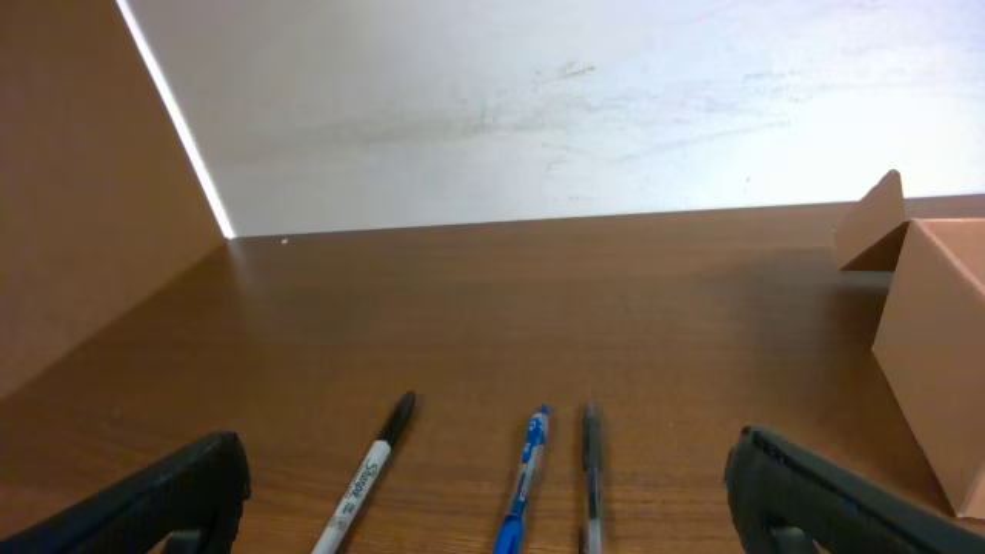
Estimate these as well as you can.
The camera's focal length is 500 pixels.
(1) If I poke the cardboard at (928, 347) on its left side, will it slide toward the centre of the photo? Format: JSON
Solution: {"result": "no"}
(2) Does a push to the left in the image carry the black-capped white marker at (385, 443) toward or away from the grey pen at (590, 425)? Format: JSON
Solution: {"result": "away from"}
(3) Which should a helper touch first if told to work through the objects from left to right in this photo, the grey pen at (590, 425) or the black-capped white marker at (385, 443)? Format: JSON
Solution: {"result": "the black-capped white marker"}
